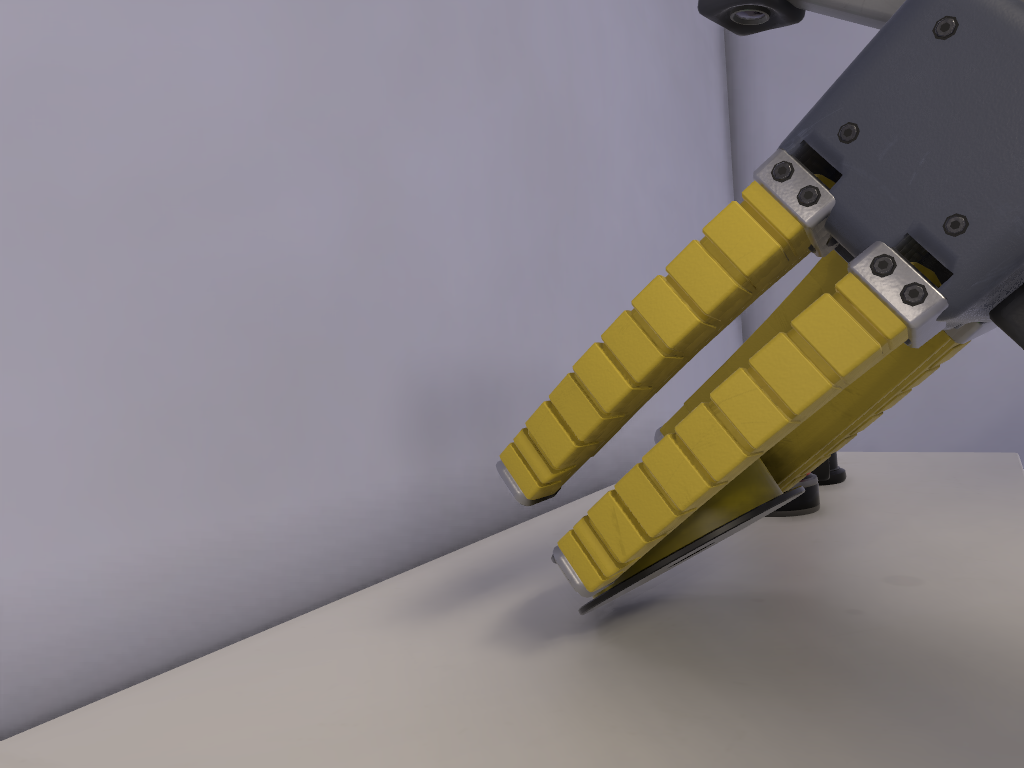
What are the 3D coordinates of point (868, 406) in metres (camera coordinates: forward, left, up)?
(0.226, -0.109, -0.007)

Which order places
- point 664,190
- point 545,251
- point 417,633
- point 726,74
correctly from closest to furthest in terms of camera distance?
point 417,633 < point 545,251 < point 664,190 < point 726,74

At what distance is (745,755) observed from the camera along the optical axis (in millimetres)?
159

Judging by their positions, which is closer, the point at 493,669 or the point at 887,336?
the point at 887,336

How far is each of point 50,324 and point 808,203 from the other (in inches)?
7.93

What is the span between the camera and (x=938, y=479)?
44.8 centimetres

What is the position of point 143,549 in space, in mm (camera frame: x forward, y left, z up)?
(229, 114, -51)

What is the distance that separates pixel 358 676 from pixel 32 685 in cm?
8.7

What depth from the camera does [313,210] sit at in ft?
0.97

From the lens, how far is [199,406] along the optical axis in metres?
0.25

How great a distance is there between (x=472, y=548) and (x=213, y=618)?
13.6cm

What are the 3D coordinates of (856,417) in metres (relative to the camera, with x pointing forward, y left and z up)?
(0.230, -0.107, -0.010)

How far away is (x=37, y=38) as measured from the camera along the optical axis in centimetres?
21.0

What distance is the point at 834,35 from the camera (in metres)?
0.76

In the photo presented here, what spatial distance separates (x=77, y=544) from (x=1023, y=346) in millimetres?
248

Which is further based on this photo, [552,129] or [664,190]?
[664,190]

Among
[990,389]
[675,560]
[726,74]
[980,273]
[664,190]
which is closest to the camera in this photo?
[980,273]

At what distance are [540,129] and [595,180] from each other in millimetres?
77

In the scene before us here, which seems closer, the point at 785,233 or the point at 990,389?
the point at 785,233

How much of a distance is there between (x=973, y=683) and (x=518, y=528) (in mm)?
237

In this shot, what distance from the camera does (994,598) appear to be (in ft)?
0.80

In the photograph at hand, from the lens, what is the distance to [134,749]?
18.1cm

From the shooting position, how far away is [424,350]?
35.0cm
